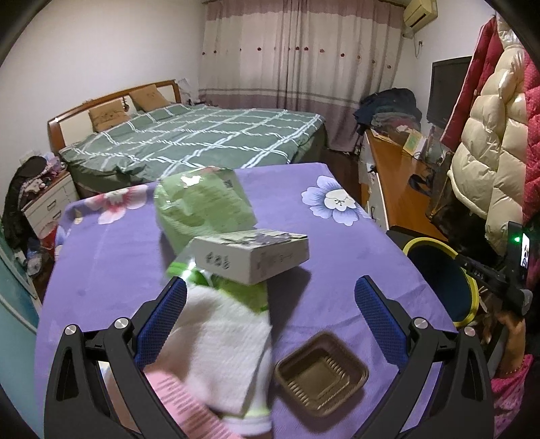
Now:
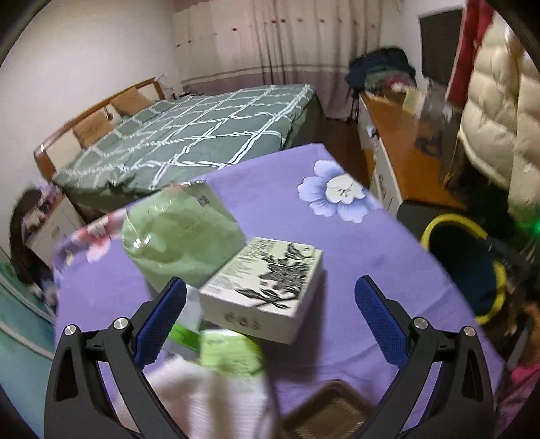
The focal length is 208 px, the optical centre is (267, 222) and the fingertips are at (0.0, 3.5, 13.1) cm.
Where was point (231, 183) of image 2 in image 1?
[246, 181]
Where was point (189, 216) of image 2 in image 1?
[215, 192]
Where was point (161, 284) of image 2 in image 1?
[181, 242]
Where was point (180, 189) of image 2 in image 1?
[210, 171]
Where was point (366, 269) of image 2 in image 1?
[352, 259]
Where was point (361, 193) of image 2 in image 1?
[353, 204]
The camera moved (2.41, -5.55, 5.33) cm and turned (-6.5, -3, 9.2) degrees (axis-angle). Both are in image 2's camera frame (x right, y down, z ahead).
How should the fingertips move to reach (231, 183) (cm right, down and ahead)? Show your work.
Match in image 1: (246, 181)
Lens distortion: small
Corrected for the turn = (246, 181) rotated by (6.5, 3, -9.2) degrees = (248, 159)
Shift in y = 159 - 183 = -24 px
Pixels from centre = 159 - 222 = -63 px
Depth = (focal length × move down - pixels from centre × move ahead) / shift = (208 × (-5.55) - (-63) × 5.33) / (-24) = (-1154.4 - (-335.79)) / (-24) = -818.61 / (-24) = 34.1 cm
Right of the camera ≈ -6.1 cm
Down from the camera ≈ -6.4 cm
Offset = (right, down, depth) - fingertips = (-6.1, -6.4, 34.1) - (0.0, 3.5, 13.1) = (-6.1, -9.9, 21.0) cm
Between the fingers? no
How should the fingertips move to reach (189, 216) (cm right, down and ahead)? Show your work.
Match in image 1: (215, 192)
Lens distortion: small
Corrected for the turn = (215, 192) rotated by (6.5, 3, -9.2) degrees = (219, 176)
Shift in y = 176 - 216 = -40 px
Pixels from centre = 176 - 222 = -46 px
Depth = (focal length × move down - pixels from centre × move ahead) / shift = (208 × (-5.55) - (-46) × 5.33) / (-40) = (-1154.4 - (-245.18)) / (-40) = -909.22 / (-40) = 22.7 cm
Right of the camera ≈ -9.0 cm
Down from the camera ≈ -0.7 cm
Offset = (right, down, depth) - fingertips = (-9.0, -0.7, 22.7) - (0.0, 3.5, 13.1) = (-9.0, -4.2, 9.6) cm
Between the fingers? no
